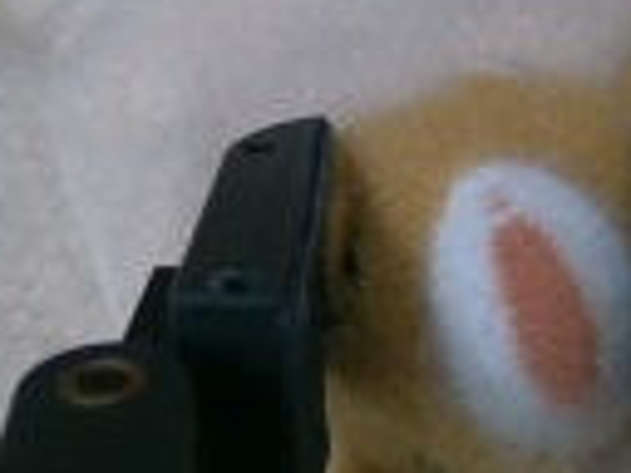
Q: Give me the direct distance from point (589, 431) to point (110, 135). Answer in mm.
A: Approximately 56mm.
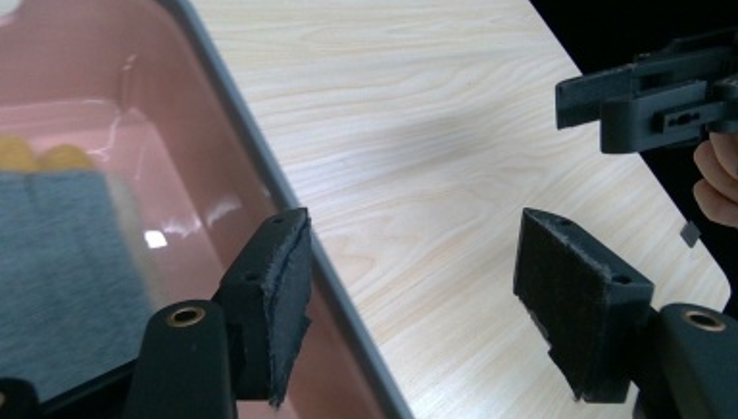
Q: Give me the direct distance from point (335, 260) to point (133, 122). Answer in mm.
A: Approximately 140mm.
